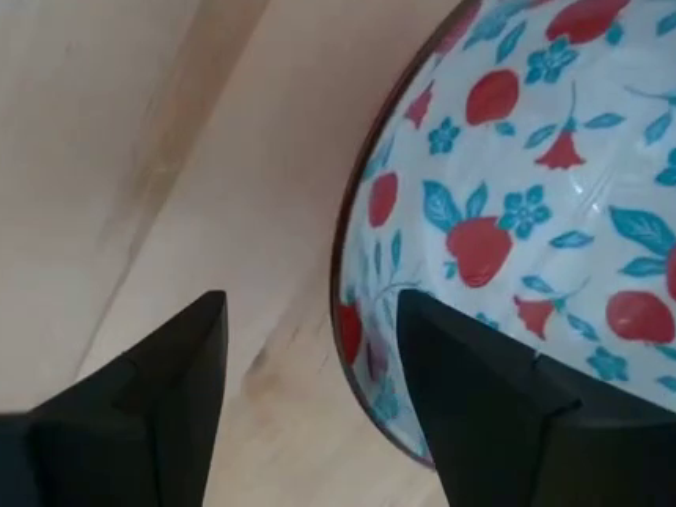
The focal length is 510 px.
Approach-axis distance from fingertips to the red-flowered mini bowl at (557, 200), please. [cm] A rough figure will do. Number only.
4
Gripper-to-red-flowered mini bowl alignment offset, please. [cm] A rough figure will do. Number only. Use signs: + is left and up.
(-7, +1)
